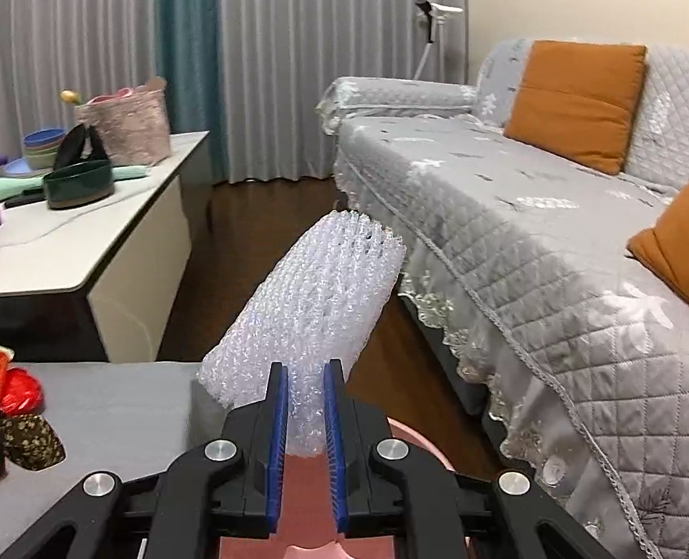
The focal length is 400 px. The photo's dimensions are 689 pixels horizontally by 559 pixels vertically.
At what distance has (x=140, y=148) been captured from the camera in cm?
79.2

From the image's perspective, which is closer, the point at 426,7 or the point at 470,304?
the point at 470,304

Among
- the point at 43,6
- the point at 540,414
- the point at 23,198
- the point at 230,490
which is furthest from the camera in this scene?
the point at 43,6

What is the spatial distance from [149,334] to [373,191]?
29.93 inches

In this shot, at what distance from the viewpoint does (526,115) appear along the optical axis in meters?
1.140

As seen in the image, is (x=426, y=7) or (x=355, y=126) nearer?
(x=355, y=126)

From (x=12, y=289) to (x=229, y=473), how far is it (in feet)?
1.387

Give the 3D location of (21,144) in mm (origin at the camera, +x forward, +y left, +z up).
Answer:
(1657, 1875, 811)

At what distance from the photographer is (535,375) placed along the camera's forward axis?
1.472 ft

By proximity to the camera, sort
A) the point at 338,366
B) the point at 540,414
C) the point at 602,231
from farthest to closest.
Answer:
1. the point at 602,231
2. the point at 540,414
3. the point at 338,366

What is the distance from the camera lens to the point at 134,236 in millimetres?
523

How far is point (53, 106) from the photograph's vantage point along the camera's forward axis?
5.396 feet

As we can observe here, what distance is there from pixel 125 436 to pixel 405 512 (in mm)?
329

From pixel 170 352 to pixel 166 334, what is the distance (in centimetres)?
8.4

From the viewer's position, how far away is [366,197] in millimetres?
1218

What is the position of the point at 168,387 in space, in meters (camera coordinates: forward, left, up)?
(0.362, 0.176, -0.110)

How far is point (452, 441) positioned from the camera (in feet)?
2.205

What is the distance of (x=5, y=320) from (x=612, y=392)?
65.5 cm

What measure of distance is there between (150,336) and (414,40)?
2.127 m

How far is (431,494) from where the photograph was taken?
6.7cm

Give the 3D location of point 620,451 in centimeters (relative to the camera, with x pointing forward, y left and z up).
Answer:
(29.2, -27.7, -16.6)

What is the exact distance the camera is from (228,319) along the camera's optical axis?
1.007 metres

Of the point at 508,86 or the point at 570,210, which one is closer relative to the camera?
the point at 570,210
